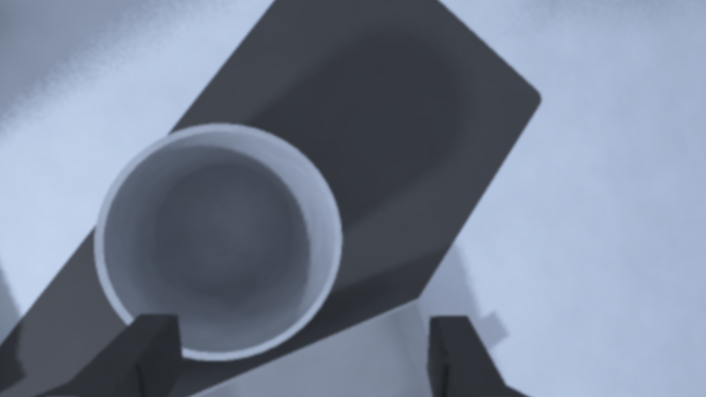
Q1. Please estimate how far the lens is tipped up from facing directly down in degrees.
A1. 15°

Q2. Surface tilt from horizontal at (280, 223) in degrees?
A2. 0°

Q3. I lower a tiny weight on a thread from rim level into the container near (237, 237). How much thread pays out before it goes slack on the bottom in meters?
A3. 0.148 m

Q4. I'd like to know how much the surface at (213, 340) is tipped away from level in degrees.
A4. 90°

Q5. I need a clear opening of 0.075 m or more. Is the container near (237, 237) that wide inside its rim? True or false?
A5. true

